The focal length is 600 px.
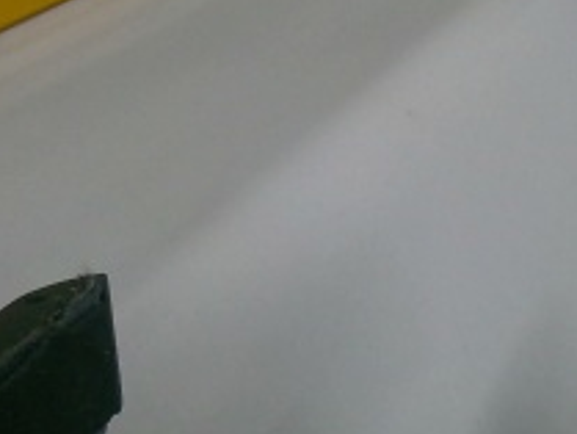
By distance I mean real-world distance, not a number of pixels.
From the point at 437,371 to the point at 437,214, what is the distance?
0.051m

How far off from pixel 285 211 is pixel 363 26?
0.101 m

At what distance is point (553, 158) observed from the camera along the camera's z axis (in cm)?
18.6

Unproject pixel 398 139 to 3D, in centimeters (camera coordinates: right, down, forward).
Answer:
(3.6, -2.5, 19.2)

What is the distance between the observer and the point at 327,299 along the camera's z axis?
0.151 m

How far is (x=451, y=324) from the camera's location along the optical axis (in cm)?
14.5

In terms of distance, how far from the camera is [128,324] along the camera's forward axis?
0.147m

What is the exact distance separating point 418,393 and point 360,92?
0.365 feet

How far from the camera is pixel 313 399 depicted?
13.3 cm

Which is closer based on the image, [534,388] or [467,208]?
[534,388]

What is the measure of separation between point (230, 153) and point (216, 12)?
0.080m

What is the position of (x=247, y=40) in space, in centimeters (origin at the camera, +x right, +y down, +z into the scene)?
(-1.4, -6.4, 22.7)

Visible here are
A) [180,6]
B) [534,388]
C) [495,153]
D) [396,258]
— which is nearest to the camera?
[534,388]

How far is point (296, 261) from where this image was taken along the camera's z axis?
6.27 inches

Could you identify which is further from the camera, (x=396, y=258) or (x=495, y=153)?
(x=495, y=153)

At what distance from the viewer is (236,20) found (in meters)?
0.236

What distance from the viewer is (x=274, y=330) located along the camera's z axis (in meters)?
0.145

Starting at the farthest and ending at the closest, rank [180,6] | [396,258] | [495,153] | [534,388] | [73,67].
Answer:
[180,6]
[73,67]
[495,153]
[396,258]
[534,388]

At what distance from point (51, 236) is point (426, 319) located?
100mm

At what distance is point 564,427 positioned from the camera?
0.127 meters

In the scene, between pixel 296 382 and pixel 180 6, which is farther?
pixel 180 6

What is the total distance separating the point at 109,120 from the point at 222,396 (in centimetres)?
10.2

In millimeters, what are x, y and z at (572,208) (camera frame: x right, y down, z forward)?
(85, -3, 171)
